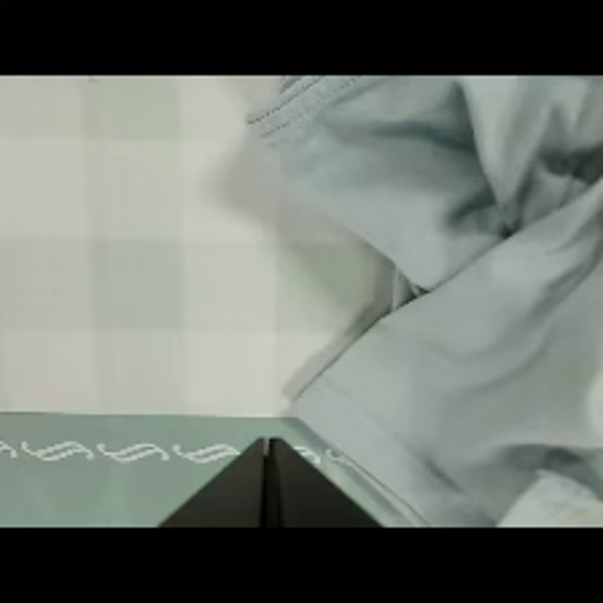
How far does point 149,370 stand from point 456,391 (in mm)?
145

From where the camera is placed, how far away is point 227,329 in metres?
0.290

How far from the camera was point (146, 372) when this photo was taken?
29.4 centimetres

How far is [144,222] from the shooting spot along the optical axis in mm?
276

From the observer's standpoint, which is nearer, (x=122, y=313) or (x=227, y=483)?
(x=227, y=483)

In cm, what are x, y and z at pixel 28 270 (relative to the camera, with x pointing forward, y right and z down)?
(28.0, -10.6, -2.9)

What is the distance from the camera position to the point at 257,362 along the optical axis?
0.965 ft

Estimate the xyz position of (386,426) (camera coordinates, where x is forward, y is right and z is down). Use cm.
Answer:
(30.0, 6.1, 4.5)

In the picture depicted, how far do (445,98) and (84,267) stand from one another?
0.561 ft

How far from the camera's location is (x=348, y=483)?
310 mm

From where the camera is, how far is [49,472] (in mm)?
307

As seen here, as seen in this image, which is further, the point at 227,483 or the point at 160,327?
the point at 160,327

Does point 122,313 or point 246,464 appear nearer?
point 246,464

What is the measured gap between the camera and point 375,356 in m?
0.293

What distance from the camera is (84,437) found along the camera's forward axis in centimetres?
30.2

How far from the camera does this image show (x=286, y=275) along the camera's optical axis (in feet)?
0.928

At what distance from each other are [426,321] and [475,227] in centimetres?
4.7

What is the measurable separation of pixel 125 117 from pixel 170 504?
7.32 inches

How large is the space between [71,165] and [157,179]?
0.037 metres

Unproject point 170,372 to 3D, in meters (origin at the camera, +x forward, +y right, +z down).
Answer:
(0.295, -0.043, 0.018)

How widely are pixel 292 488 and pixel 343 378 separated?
5.79 inches
